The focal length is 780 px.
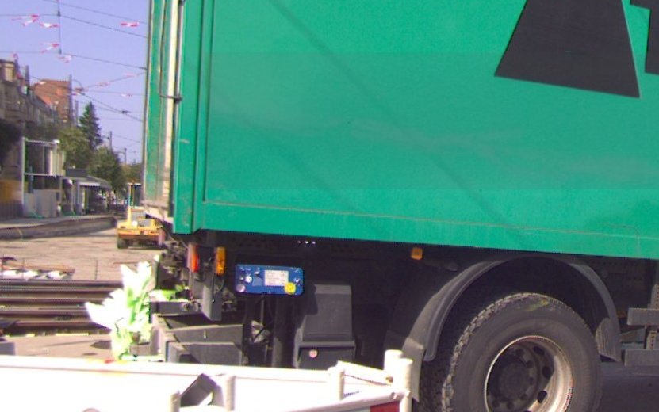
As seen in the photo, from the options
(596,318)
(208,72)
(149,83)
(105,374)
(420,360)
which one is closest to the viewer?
(208,72)

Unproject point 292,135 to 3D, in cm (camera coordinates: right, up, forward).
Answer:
(-17, 33, 390)

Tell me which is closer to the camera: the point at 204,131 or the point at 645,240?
the point at 204,131

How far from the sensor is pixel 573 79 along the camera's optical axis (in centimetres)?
432

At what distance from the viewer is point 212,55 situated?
3.79m

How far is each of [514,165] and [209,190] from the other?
5.26ft

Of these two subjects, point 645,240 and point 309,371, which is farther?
point 309,371

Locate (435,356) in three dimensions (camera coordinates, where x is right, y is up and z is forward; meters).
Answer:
(0.58, -0.79, 4.23)

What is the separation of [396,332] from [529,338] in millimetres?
900

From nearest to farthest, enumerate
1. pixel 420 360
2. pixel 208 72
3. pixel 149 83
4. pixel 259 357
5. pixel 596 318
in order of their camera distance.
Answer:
pixel 208 72, pixel 259 357, pixel 420 360, pixel 596 318, pixel 149 83

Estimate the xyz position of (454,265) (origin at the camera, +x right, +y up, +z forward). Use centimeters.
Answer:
(67, -30, 420)

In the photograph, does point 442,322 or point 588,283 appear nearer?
point 442,322

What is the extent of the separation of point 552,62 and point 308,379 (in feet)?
10.1

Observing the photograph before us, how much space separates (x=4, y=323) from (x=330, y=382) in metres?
4.04

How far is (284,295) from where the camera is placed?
4.22 m

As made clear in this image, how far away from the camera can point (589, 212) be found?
438 centimetres

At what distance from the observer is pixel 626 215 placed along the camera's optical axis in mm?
4446

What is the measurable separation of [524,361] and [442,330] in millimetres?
723

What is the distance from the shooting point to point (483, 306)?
4230 mm

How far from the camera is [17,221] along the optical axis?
141ft

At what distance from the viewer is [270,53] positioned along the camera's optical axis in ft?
12.7

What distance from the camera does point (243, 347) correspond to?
429cm

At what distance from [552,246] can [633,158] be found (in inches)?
30.2
